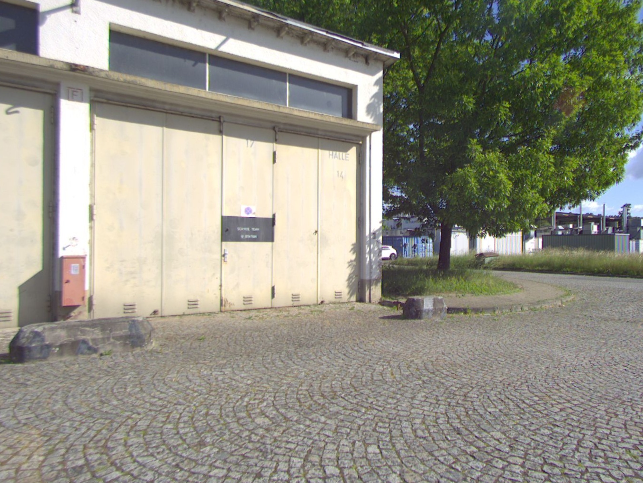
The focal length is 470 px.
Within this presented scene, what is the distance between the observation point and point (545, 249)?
34.3 m

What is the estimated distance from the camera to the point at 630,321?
855cm

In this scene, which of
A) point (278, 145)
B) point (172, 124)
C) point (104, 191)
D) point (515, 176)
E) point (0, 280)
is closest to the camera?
point (0, 280)

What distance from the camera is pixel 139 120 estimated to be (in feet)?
27.6

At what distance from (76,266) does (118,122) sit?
243 centimetres

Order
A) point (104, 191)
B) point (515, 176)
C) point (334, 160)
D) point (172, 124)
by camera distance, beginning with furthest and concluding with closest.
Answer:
point (515, 176), point (334, 160), point (172, 124), point (104, 191)

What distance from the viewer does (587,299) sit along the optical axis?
1301 cm

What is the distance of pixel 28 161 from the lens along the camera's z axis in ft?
24.9

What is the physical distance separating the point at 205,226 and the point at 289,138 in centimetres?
251

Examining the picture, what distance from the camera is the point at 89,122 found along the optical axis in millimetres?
8029

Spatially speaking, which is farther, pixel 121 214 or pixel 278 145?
pixel 278 145

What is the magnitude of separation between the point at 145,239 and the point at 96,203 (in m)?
0.96

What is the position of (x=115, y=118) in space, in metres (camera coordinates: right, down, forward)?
(-3.46, -2.00, 8.21)

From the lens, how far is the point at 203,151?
8.97m

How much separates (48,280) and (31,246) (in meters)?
0.56

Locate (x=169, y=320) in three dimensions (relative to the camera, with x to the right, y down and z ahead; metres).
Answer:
(-2.62, 1.31, 8.38)

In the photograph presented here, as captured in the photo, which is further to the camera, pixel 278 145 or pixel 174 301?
pixel 278 145

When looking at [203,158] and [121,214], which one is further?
[203,158]

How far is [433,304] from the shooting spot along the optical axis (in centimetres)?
875

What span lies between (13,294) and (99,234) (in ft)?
4.80

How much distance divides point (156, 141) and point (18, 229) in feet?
8.18

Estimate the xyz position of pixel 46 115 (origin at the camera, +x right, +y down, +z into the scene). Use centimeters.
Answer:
(-430, -190, 770)

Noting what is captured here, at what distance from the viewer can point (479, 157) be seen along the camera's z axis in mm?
11078
